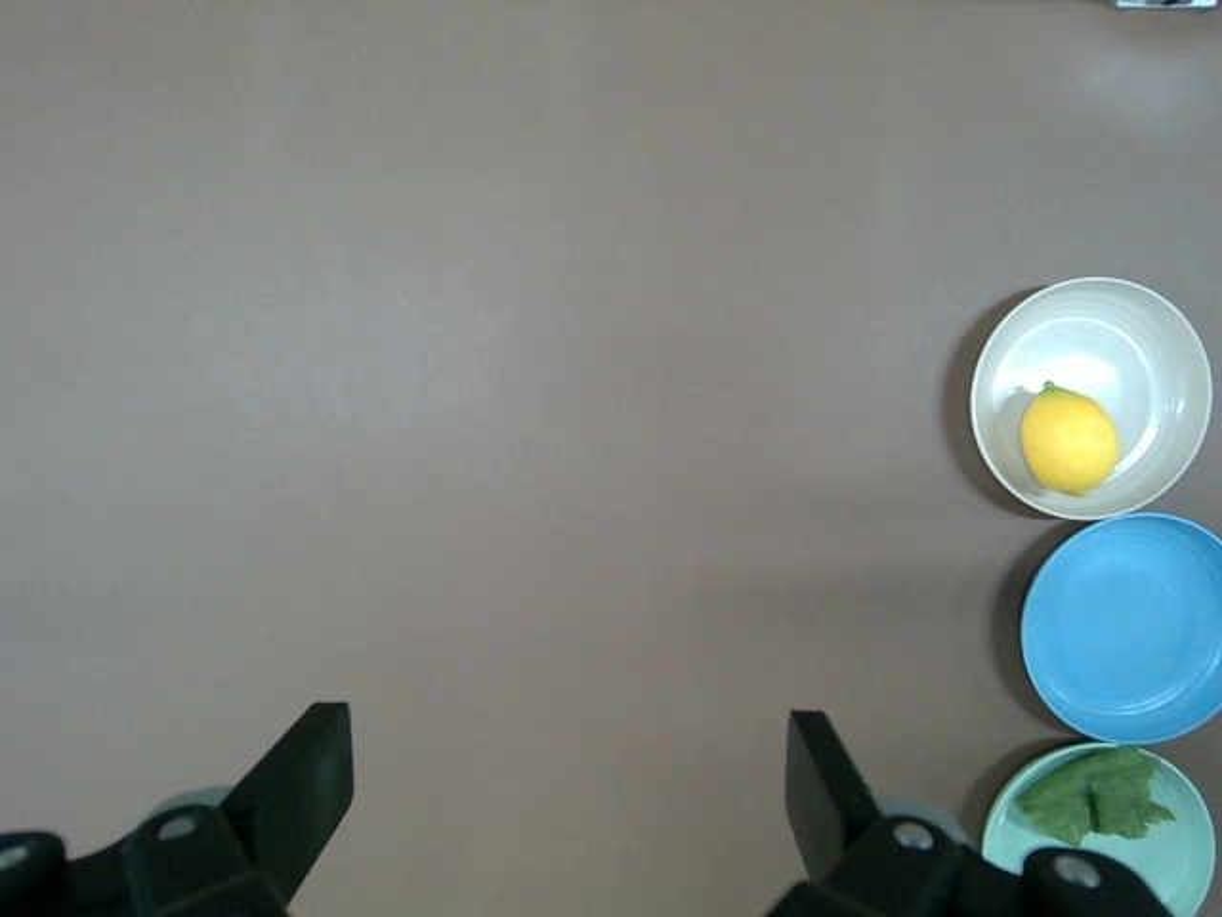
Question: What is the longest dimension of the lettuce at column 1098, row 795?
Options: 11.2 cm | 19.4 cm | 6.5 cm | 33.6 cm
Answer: 11.2 cm

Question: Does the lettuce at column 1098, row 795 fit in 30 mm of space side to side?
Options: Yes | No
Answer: No

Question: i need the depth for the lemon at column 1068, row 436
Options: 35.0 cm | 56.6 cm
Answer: 56.6 cm

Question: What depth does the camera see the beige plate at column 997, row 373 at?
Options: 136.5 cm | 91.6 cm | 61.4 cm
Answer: 61.4 cm

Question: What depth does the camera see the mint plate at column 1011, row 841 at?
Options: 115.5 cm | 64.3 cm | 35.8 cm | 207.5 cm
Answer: 64.3 cm

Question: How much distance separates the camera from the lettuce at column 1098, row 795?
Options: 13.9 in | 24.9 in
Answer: 24.9 in

